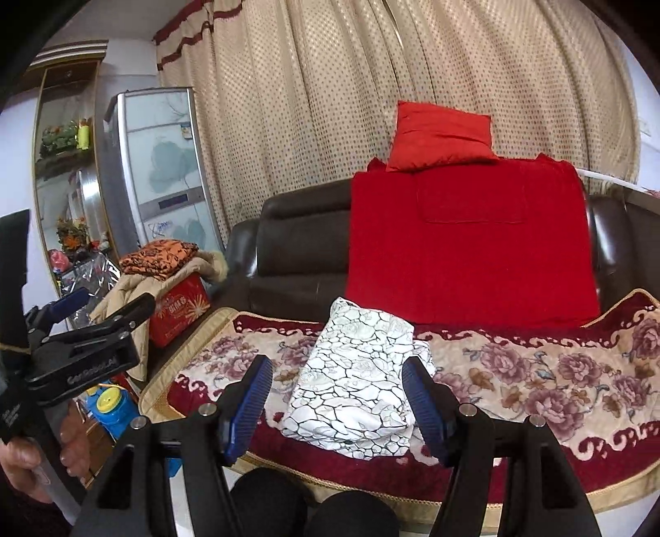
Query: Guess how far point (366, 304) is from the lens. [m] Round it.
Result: ~0.80 meters.
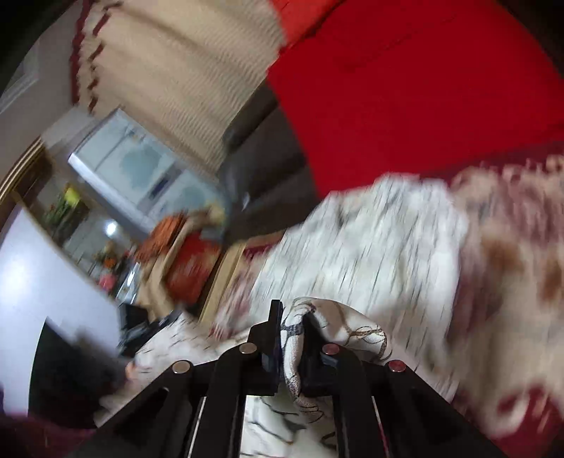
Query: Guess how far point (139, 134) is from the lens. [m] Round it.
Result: ~1.00 meters.
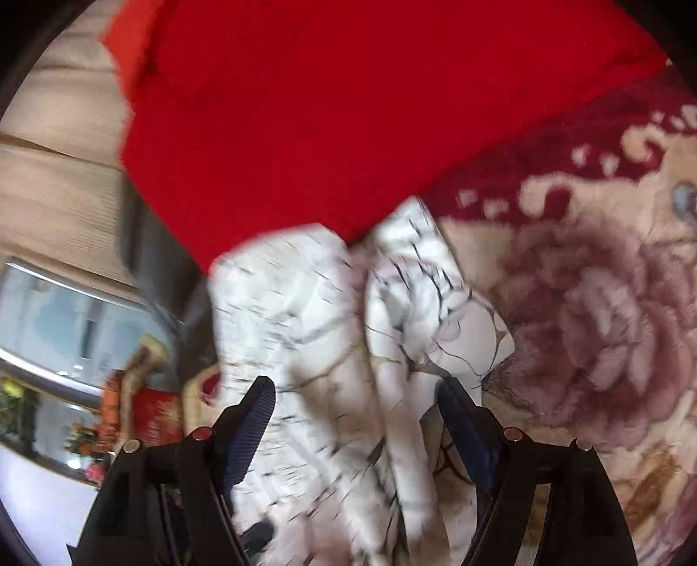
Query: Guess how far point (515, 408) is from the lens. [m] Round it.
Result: ~0.10 meters.
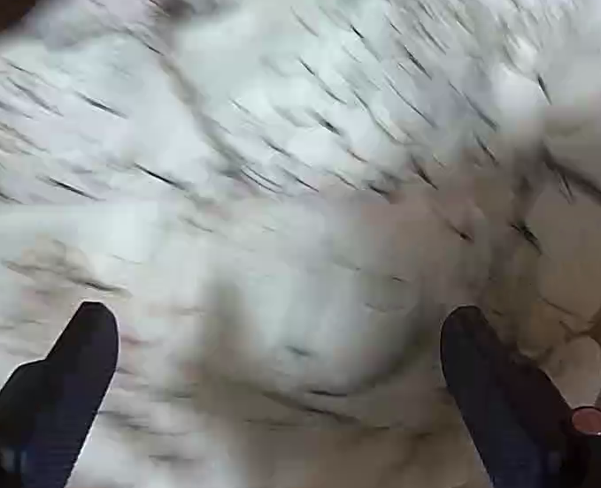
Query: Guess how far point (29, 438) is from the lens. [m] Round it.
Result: ~0.07 meters.
